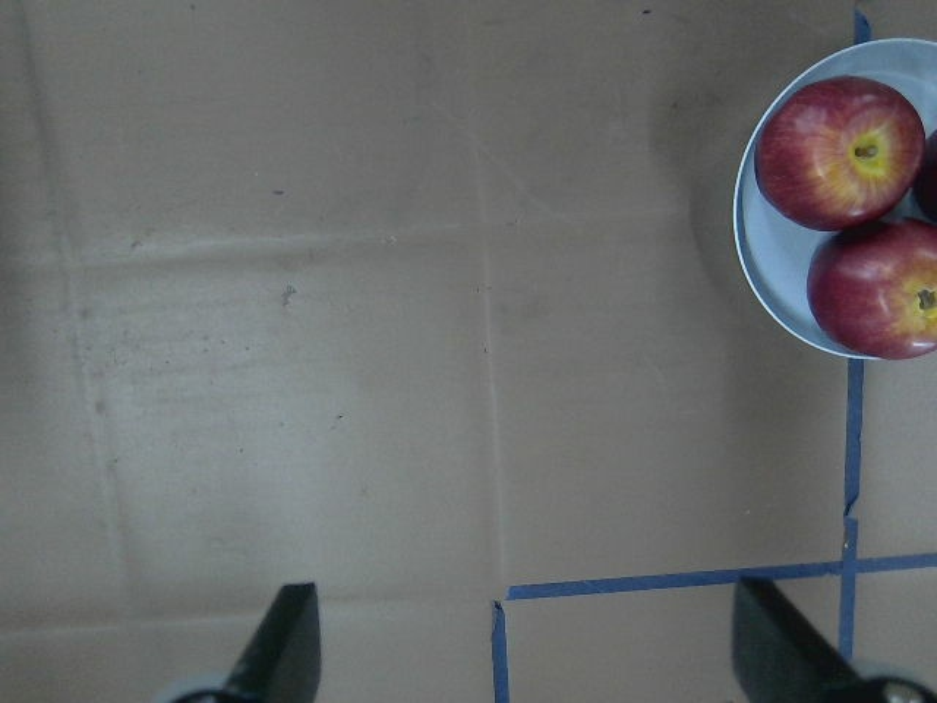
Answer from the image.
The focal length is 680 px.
Q1. State the position of the apple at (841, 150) relative to the fingertips of the gripper as x, y, z values in inches, with the camera axes being x right, y down, z forward.
A1. (6.8, -6.3, 7.0)

